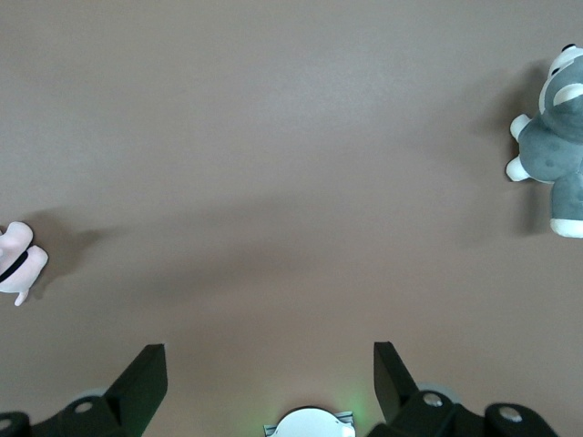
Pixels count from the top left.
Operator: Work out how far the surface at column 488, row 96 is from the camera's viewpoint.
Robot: 588 millimeters
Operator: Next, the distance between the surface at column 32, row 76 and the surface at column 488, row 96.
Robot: 758 millimeters
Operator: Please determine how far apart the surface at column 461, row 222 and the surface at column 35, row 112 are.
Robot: 762 millimeters
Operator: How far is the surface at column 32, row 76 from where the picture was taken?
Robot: 573 millimeters
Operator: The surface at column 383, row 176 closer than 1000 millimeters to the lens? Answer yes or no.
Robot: yes
